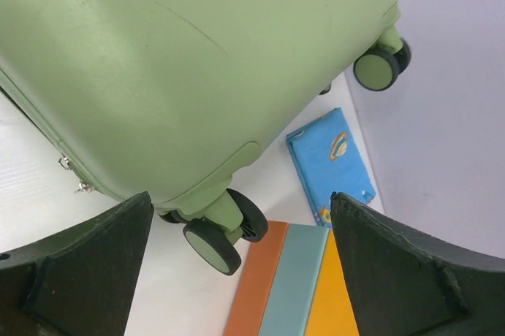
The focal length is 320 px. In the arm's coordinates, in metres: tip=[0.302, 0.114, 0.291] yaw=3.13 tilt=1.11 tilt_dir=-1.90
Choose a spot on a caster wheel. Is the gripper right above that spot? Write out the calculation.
Caster wheel: pixel (207, 239)
Spot straight below the gripper: (177, 200)
Offset right in the picture ~ 0.025 m
Offset up in the picture ~ -0.028 m
Picture right, in the arm's axes = (cos(yaw), sin(yaw)) = (cos(3.13), sin(3.13)) = (-1.000, 0.012)
Picture up, in the arm's axes = (-sin(yaw), cos(yaw)) = (-0.012, -1.000)
Move = offset right * picture right + offset up * picture up = 0.025 * (-1.000, 0.012) + (-0.028) * (-0.012, -1.000) = (-0.025, 0.028) m
Target = tip + move = (0.302, 0.114) + (-0.025, 0.028) = (0.277, 0.142) m
Length of the move = sqrt((-0.025)**2 + 0.028**2) = 0.038 m
Lined up (within 0.02 m)? 0.038 >= 0.02, so no
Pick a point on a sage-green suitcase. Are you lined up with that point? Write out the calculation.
Sage-green suitcase: pixel (159, 77)
Spot straight below the gripper: (177, 200)
Offset right in the picture ~ -0.022 m
Offset up in the picture ~ 0.078 m
Picture right, in the arm's axes = (cos(yaw), sin(yaw)) = (cos(3.13), sin(3.13)) = (-1.000, 0.012)
Picture up, in the arm's axes = (-sin(yaw), cos(yaw)) = (-0.012, -1.000)
Move = offset right * picture right + offset up * picture up = -0.022 * (-1.000, 0.012) + 0.078 * (-0.012, -1.000) = (0.021, -0.078) m
Target = tip + move = (0.302, 0.114) + (0.021, -0.078) = (0.323, 0.036) m
Length of the move = sqrt(0.021**2 + (-0.078)**2) = 0.081 m
Lined up (within 0.02 m)? 0.081 >= 0.02, so no
